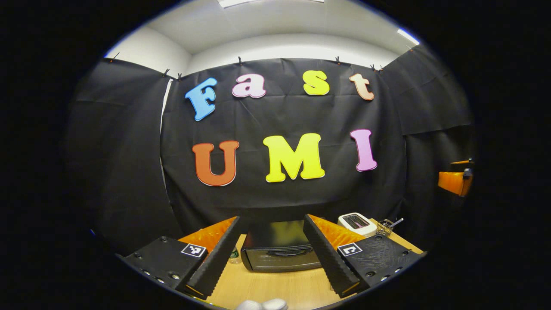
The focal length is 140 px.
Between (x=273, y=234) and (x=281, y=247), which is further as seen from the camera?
(x=273, y=234)

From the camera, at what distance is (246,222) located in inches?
27.33

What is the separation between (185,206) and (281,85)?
1108mm

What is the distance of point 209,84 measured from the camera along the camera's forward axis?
2.549 ft

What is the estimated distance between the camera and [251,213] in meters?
0.699

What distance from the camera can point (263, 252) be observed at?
30.5cm

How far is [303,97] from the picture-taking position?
0.784m

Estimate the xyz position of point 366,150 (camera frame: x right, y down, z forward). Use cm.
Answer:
(56.2, -5.0, 70.1)

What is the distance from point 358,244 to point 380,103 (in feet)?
3.442

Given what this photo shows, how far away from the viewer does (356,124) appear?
2.414 ft

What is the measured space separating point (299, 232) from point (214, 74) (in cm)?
120.4

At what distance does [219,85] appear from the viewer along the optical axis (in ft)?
2.575

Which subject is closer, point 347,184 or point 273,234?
point 273,234

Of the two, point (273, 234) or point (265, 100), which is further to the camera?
point (265, 100)

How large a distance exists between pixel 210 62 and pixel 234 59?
9.20 inches

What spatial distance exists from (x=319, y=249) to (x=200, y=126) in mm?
908

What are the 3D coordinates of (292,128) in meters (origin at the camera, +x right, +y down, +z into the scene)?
(0.111, -0.190, 0.778)

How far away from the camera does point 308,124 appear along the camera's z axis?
2.555ft

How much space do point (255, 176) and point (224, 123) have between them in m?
0.404

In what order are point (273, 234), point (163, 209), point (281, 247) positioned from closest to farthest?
point (281, 247), point (273, 234), point (163, 209)

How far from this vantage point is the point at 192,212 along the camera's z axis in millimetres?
717

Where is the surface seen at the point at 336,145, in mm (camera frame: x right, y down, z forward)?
(371, -80, 748)

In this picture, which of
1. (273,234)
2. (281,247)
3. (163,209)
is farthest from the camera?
(163,209)
